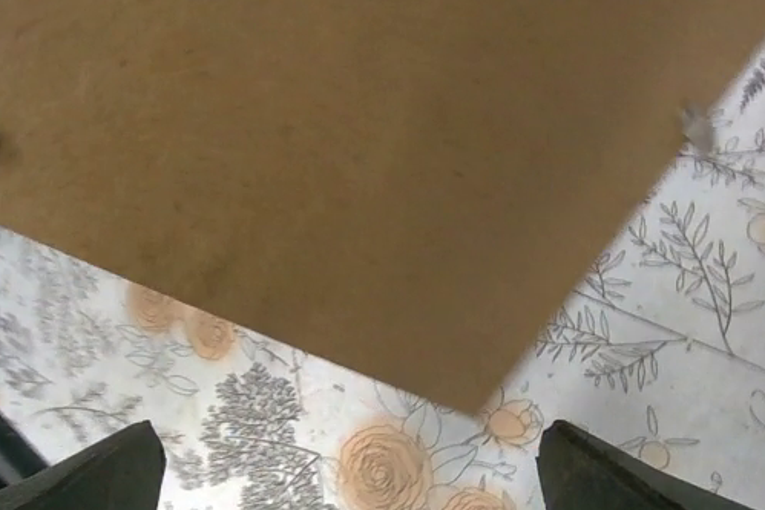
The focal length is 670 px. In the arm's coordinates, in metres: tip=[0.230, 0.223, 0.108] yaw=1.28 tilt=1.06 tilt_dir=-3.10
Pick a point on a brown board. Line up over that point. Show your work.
Brown board: pixel (356, 156)
Going straight down, the gripper lands at: (498, 428)
Offset right in the image ≈ 0.007 m (measured parallel to the ground, though from here the point appears left of the landing spot)
Offset up in the image ≈ 0.061 m
Image right, in the arm's axes = (cos(yaw), sin(yaw)) = (cos(1.28), sin(1.28)) = (0.287, 0.958)
Image up, in the arm's axes = (-sin(yaw), cos(yaw)) = (-0.958, 0.287)
Move = offset right * image right + offset up * image up = 0.007 * (0.287, 0.958) + 0.061 * (-0.958, 0.287) = (-0.056, 0.024) m
Target = tip + move = (0.230, 0.223) + (-0.056, 0.024) = (0.174, 0.247) m
Distance to move = sqrt((-0.056)^2 + 0.024^2) = 0.061 m
Already lined up (within 0.02 m)? 0.061 >= 0.02, so no
